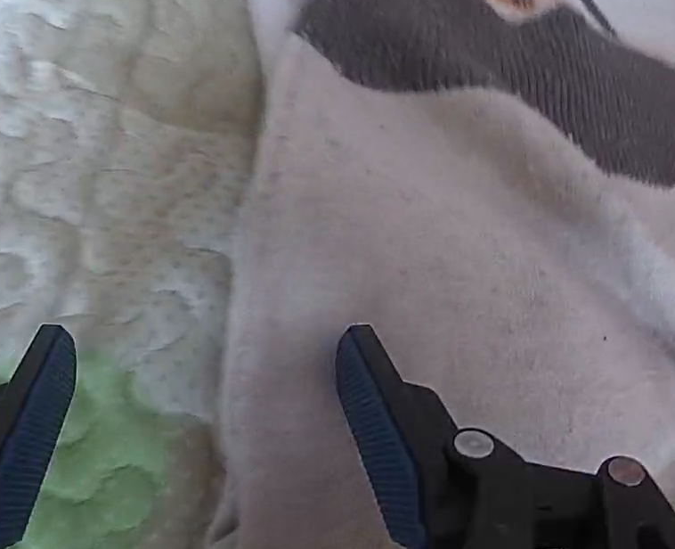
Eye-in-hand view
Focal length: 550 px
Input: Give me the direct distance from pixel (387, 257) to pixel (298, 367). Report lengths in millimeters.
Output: 36 mm
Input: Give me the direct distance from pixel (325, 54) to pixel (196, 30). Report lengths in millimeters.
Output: 52 mm
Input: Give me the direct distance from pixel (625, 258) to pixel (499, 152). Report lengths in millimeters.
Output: 51 mm
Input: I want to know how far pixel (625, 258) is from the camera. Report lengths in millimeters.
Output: 151 mm
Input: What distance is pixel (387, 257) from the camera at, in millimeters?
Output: 138 mm
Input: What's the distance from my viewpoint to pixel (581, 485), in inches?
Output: 3.2 in
